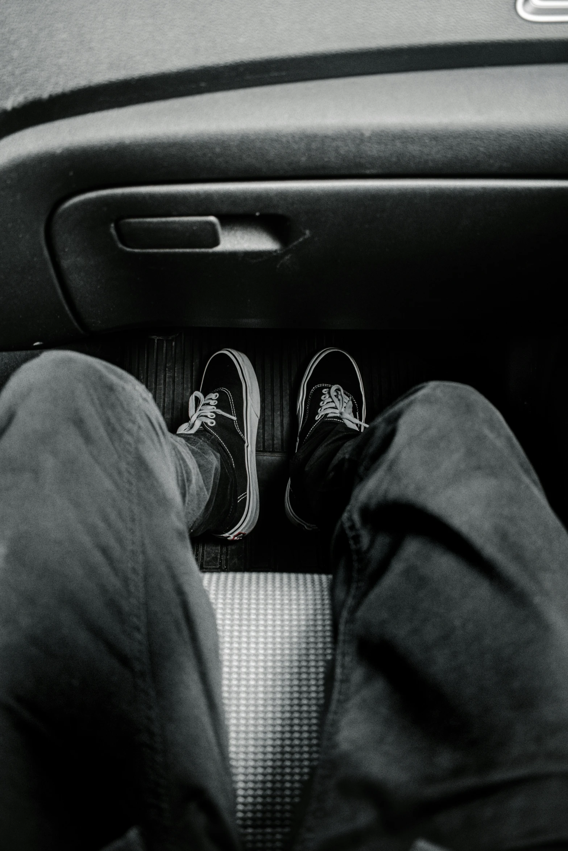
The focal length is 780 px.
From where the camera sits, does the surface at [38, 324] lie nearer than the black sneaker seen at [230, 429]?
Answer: yes
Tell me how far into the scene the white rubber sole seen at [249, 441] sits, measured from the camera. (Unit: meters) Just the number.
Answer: 1.126
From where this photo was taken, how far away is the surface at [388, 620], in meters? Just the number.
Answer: 0.657
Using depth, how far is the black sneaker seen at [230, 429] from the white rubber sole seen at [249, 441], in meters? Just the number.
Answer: 0.037
